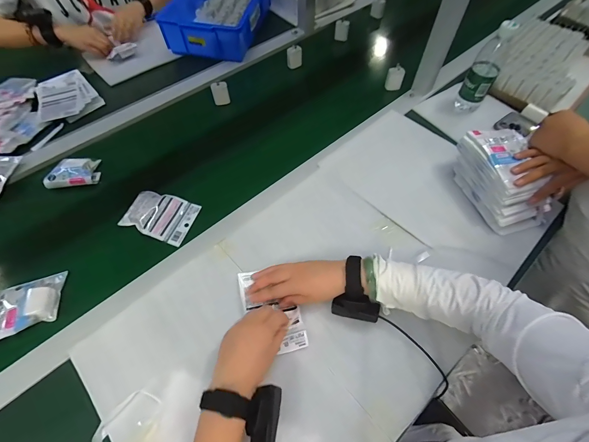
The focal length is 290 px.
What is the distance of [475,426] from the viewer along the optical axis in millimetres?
742

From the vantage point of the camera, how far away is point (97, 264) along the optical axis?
0.533 metres

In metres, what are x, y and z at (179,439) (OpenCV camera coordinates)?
(-0.153, 0.288, 0.380)

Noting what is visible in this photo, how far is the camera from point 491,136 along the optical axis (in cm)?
56.9

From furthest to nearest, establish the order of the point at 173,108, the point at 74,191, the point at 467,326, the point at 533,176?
the point at 173,108 > the point at 74,191 > the point at 533,176 > the point at 467,326

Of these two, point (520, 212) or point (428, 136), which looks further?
point (428, 136)

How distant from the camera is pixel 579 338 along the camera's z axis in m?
0.293

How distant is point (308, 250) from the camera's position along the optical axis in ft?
1.741

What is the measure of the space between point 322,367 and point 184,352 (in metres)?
0.212

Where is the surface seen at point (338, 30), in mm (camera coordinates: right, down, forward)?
(140, -602, 908)

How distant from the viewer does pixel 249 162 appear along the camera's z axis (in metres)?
0.835

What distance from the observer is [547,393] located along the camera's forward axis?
28.3 cm

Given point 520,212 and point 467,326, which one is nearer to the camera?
point 467,326

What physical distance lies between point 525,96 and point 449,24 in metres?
0.281

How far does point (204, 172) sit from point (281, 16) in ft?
2.014

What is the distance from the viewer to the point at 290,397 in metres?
0.406

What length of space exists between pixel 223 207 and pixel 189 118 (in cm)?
26.1

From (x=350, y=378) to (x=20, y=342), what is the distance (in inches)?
20.24

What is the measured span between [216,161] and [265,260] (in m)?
0.427

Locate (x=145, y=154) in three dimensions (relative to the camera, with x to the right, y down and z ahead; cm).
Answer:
(-39.4, -17.5, 75.6)

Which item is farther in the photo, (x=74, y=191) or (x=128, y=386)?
(x=74, y=191)

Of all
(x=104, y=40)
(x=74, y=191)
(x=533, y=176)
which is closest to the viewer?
(x=533, y=176)

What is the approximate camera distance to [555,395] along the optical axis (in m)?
0.273
